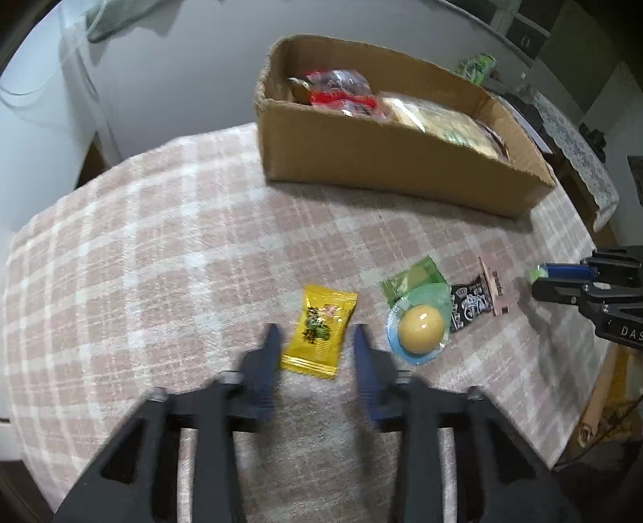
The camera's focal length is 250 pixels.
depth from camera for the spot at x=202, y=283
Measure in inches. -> 5.1 inches
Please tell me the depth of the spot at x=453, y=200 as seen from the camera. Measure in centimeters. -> 17.1 centimeters
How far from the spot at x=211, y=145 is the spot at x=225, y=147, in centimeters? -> 1.3 centimeters
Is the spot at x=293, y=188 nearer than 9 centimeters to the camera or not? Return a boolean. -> false
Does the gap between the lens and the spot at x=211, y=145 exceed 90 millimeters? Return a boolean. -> true
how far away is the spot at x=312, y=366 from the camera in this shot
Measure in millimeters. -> 118 millimeters
